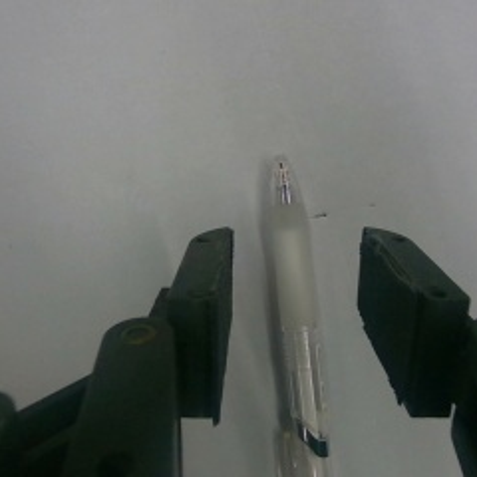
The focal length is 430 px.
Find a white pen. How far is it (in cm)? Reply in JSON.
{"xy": [297, 311], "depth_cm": 14.8}
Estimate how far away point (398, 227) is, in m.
0.155
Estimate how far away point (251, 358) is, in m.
0.149
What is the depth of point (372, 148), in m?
0.153
